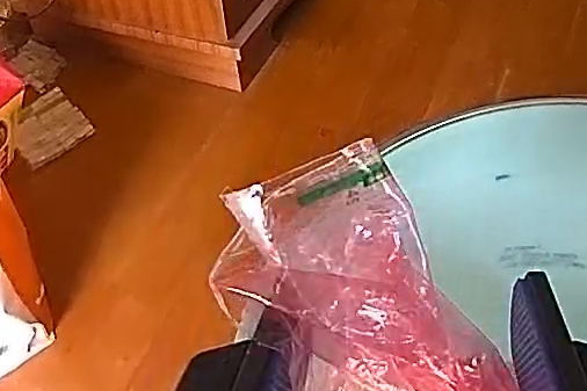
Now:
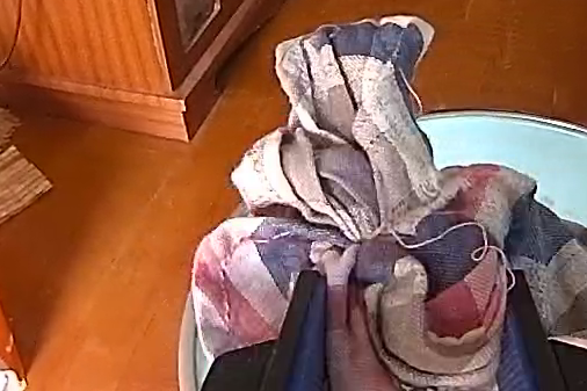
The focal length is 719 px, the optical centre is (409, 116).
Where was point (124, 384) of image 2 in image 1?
[157, 346]
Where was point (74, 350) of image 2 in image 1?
[108, 306]
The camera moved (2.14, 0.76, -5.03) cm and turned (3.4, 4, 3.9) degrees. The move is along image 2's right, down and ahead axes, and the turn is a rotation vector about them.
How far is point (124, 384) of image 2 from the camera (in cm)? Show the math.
Same point in image 1: (157, 346)
Lens distortion: too large to triangulate
Depth by eye ≈ 82.8 cm
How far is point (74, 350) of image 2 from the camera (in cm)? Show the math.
Same point in image 1: (108, 306)
Lens distortion: too large to triangulate
Depth by eye ≈ 85.9 cm
